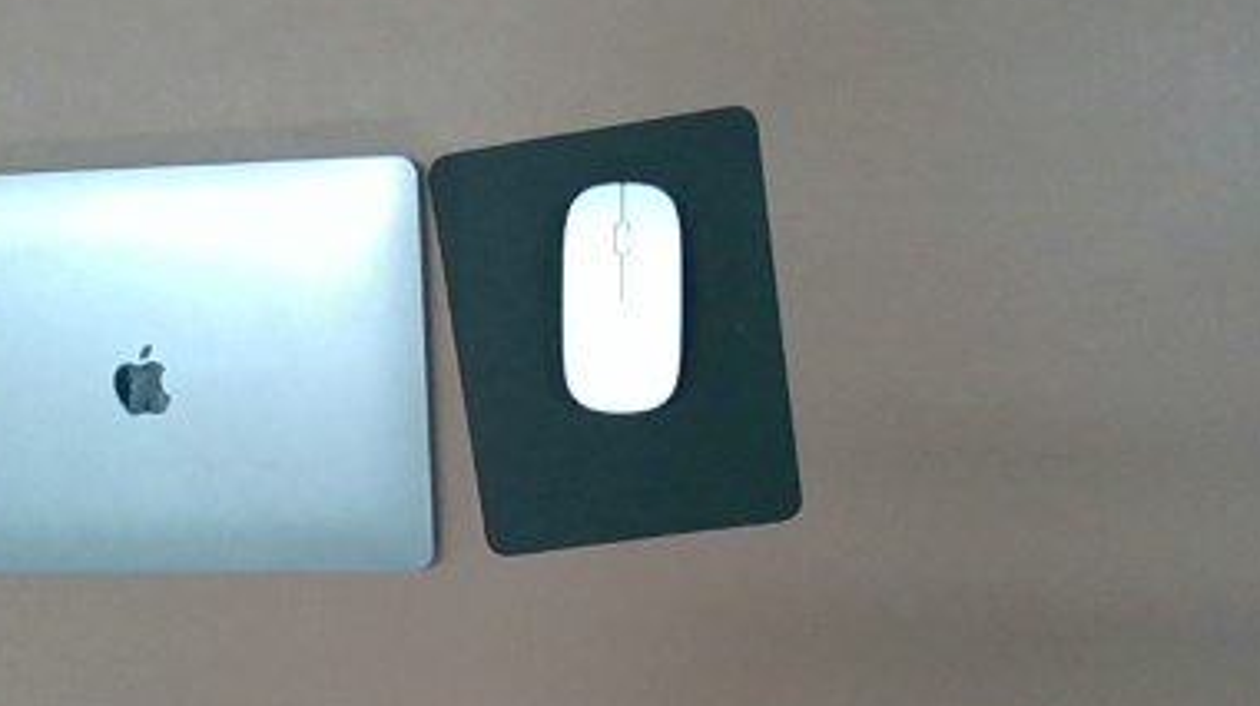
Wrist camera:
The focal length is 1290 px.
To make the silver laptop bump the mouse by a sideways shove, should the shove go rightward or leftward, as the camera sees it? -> rightward
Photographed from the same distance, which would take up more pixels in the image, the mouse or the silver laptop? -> the silver laptop
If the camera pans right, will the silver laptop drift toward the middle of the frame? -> no
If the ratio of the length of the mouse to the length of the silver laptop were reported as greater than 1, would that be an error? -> yes
